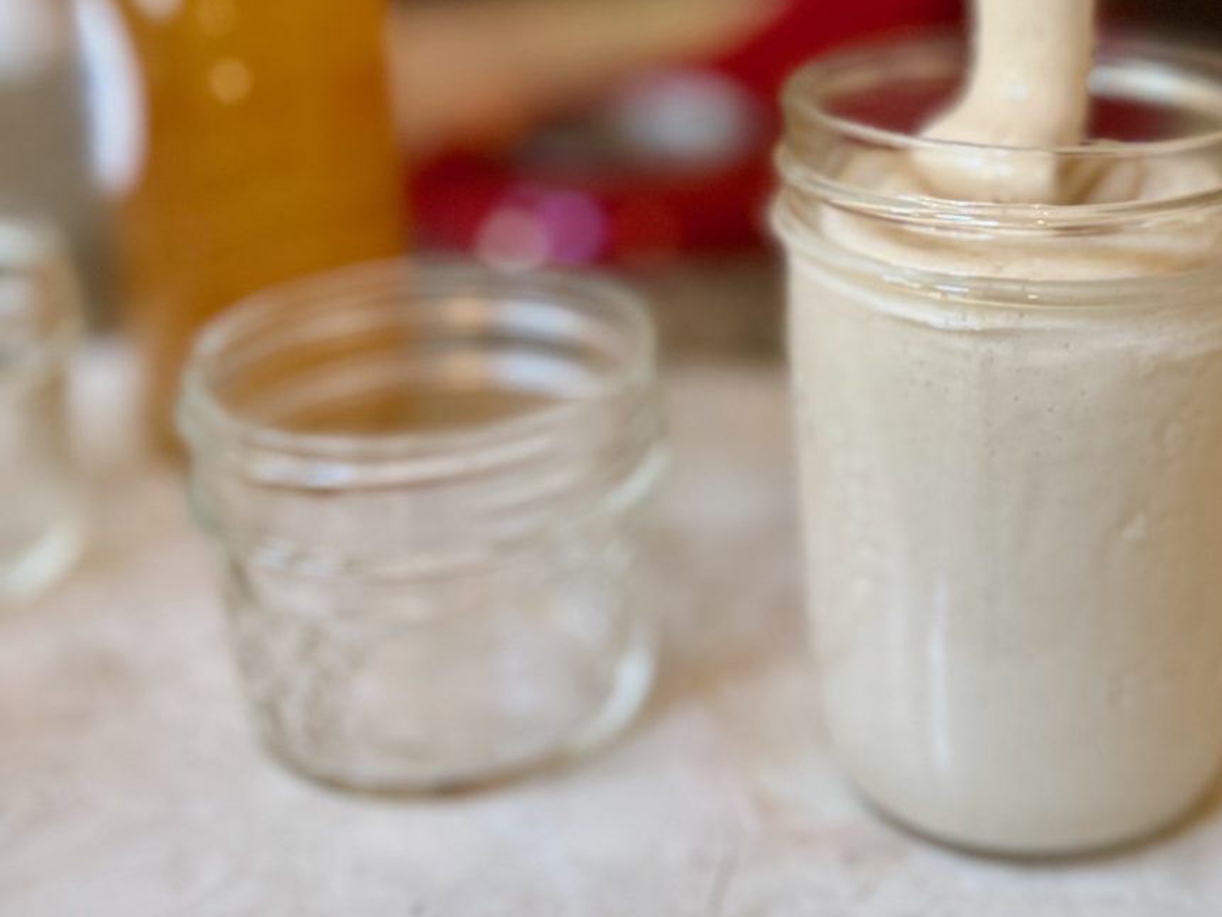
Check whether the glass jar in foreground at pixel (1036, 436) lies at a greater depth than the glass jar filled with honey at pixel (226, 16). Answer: no
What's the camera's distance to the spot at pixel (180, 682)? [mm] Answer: approx. 362 millimetres
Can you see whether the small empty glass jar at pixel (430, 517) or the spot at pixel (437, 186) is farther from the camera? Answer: the spot at pixel (437, 186)
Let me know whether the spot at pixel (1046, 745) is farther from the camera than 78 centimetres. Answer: no
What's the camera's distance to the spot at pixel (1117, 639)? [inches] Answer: approx. 12.4 inches
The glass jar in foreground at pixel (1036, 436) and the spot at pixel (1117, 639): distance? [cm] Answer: approx. 3.1 centimetres
